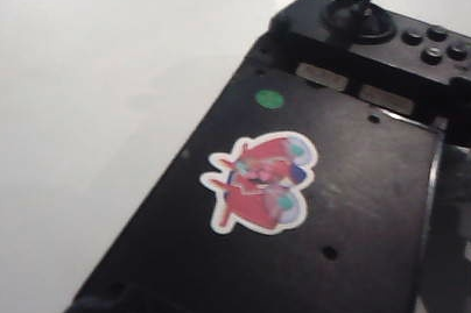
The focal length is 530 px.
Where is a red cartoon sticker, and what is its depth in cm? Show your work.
Location: (261, 180)
Endpoints: (202, 183), (310, 183)
Apparent span = 310 - 202 = 108 px
Physical span ≈ 3.5 cm
Depth = focal length * physical span / apparent span = 530 * 3.5 / 108 = 17.2 cm
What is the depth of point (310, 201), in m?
0.16
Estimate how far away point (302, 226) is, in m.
0.16
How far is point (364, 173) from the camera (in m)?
0.17
